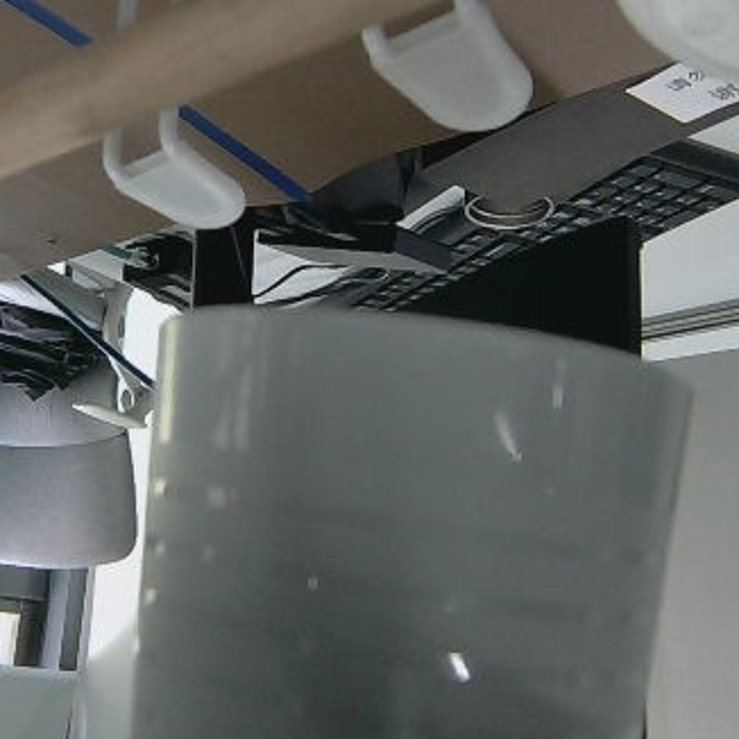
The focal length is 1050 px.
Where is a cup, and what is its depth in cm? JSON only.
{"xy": [413, 513], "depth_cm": 10.8}
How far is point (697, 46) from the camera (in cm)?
15.9
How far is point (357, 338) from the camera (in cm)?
11.0
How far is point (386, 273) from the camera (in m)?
0.883
